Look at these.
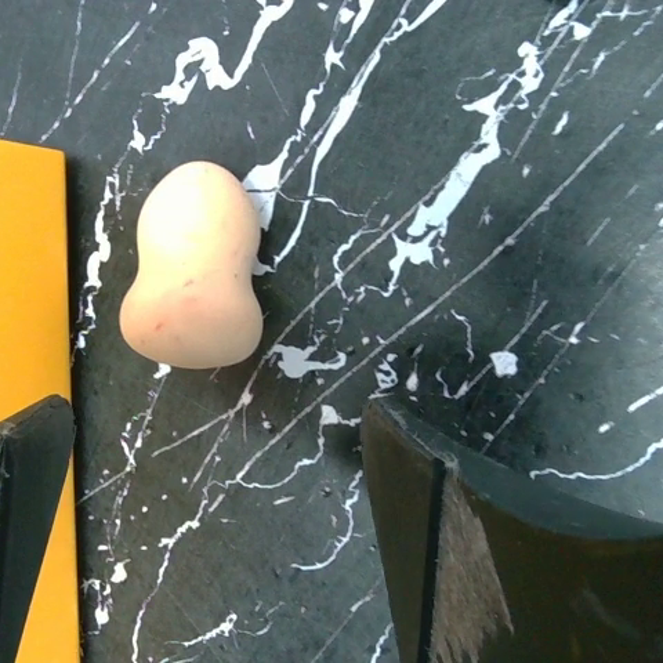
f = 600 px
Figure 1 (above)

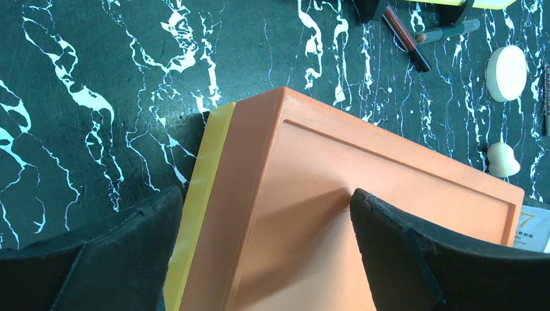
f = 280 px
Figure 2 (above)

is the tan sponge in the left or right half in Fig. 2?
right
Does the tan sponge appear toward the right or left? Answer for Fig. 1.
left
